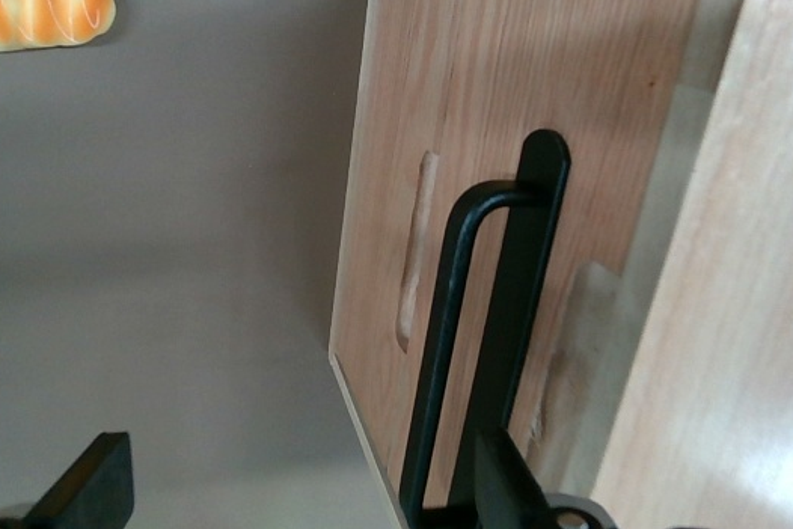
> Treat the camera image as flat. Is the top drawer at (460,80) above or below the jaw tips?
above
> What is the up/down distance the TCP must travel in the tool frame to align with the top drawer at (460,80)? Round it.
up: 10 centimetres
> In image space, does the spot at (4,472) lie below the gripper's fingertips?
yes
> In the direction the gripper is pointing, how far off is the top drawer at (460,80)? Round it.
14 centimetres
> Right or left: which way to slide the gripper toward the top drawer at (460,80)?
right
